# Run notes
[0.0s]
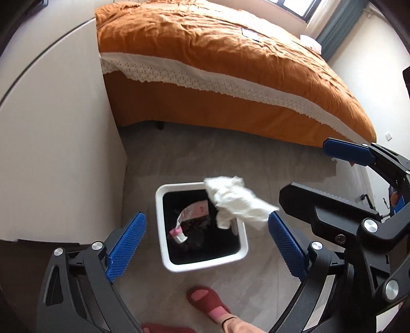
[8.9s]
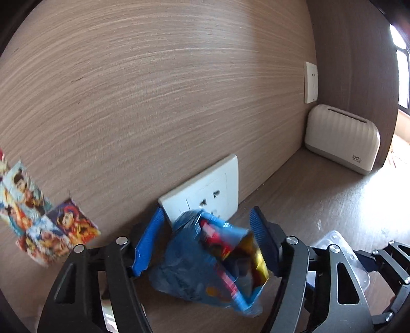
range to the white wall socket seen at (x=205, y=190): 0.141 metres
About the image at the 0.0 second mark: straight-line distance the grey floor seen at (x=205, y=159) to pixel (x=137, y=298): 0.715 metres
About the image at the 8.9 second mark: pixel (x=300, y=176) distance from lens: 0.233 metres
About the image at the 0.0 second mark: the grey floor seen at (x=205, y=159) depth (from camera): 0.769 metres
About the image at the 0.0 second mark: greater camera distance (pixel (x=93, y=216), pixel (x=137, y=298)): pixel (x=137, y=298)
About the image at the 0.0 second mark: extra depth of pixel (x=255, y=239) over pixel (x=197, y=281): 0.131 metres
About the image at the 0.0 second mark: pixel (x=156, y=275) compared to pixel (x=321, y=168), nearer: pixel (x=156, y=275)
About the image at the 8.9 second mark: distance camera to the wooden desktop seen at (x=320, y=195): 0.192 metres
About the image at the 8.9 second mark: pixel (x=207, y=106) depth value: 0.117 metres
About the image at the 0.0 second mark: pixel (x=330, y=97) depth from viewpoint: 0.484 metres
